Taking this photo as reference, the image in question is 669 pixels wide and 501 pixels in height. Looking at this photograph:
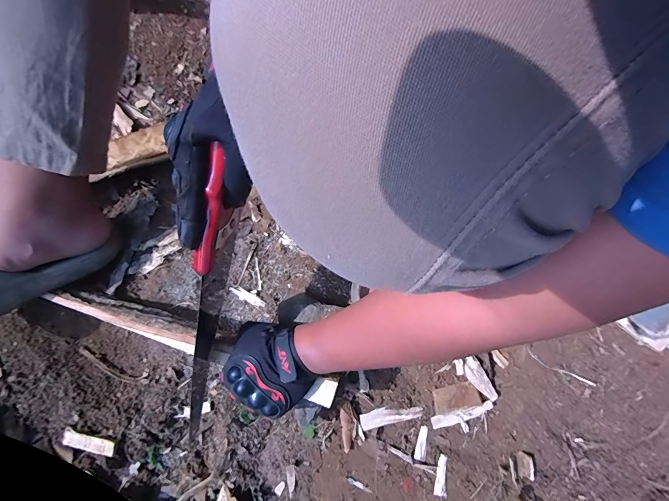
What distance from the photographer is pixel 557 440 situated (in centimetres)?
55.3

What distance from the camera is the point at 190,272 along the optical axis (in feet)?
1.79

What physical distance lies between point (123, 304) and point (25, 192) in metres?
0.19

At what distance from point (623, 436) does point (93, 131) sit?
2.965 ft

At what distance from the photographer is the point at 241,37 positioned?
0.12 m

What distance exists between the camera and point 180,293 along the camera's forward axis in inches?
21.62

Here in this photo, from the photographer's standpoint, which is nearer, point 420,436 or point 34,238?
point 34,238

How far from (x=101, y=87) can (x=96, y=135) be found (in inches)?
2.37

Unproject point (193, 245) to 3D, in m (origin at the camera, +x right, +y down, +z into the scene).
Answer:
(-0.138, -0.005, 0.329)

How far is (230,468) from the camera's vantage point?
54.4 cm

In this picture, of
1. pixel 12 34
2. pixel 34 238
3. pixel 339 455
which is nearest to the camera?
pixel 12 34

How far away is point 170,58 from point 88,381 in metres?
0.58

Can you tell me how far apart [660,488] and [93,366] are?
3.191 ft

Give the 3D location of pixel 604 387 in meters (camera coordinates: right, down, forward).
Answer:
(0.436, 0.221, 0.546)

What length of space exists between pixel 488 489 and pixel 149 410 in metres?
0.56

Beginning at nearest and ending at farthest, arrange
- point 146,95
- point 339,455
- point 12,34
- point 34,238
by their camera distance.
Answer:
point 12,34, point 34,238, point 339,455, point 146,95

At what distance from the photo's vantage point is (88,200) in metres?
0.48

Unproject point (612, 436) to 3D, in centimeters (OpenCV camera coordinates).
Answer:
(45.4, 30.4, 55.4)

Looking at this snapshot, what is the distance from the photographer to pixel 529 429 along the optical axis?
556mm

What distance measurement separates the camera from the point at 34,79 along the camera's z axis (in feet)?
1.17

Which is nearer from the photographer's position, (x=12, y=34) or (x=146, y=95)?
(x=12, y=34)

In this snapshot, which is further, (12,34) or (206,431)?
(206,431)

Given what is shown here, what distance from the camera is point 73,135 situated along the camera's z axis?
398 millimetres
